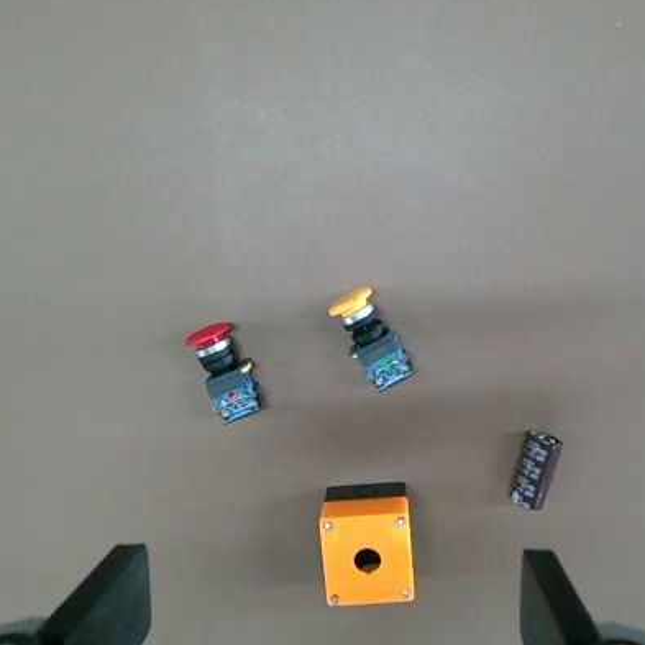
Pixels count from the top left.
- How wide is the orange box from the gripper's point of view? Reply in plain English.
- The orange box is roughly 71 mm across.
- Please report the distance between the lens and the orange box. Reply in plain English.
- The orange box sits 504 mm from the camera.
